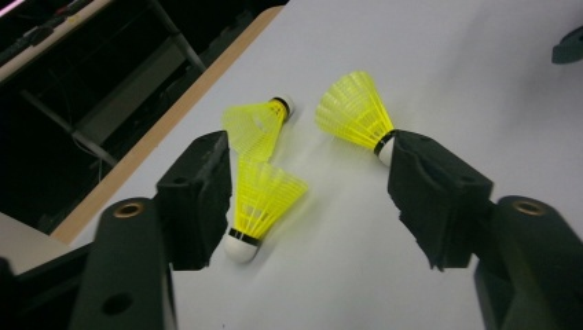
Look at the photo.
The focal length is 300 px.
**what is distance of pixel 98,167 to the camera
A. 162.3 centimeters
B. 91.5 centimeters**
A. 162.3 centimeters

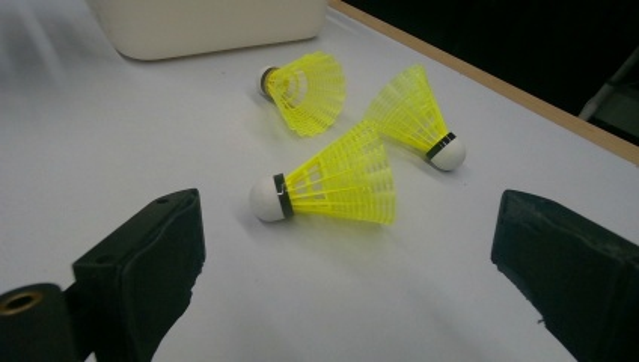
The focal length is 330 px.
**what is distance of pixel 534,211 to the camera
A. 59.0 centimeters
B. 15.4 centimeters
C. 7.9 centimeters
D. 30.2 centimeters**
C. 7.9 centimeters

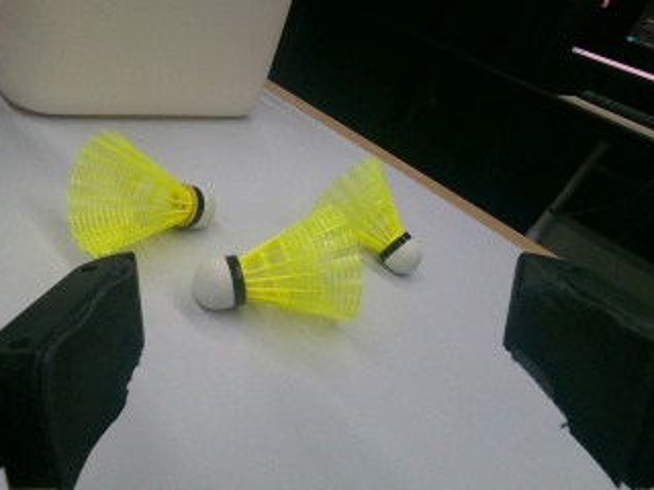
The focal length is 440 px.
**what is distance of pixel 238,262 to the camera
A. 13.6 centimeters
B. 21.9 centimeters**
B. 21.9 centimeters

